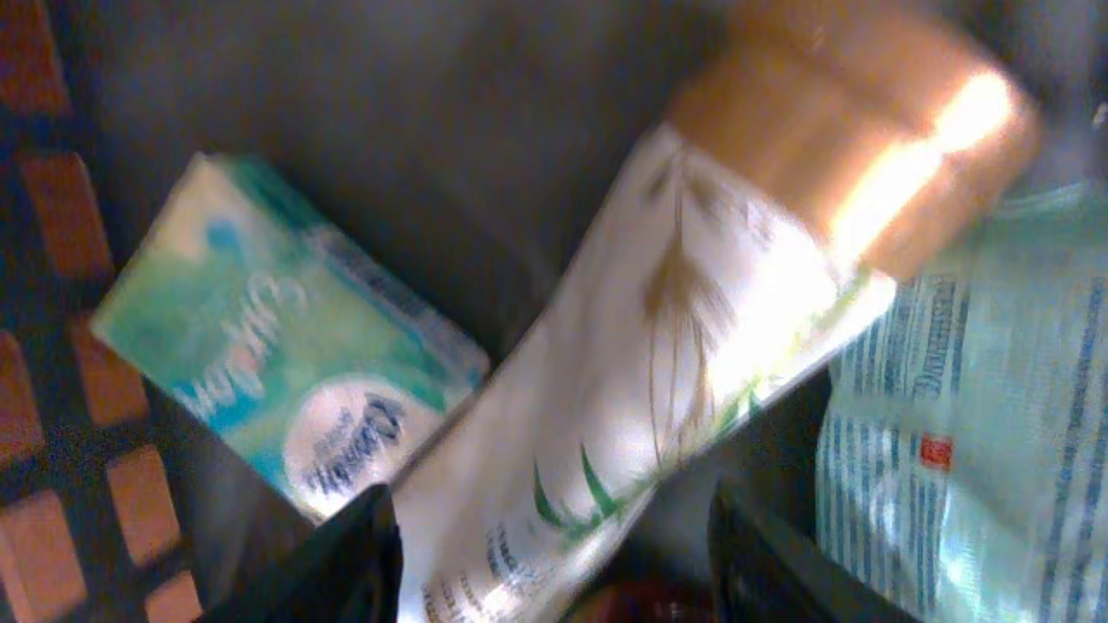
Operator: Turn the picture upside down. Is the blue-striped packet at <979, 435> now to the left or right of the teal tissue pack?
Robot: left
Operator: On which side should I place a label so it sits over the blue-striped packet at <979, 435>, right or left?
Robot: right
Operator: If the photo were cut vertically halfway between the white bottle at <641, 398> and the teal tissue pack, would the teal tissue pack be on the right or left piece?
Robot: left
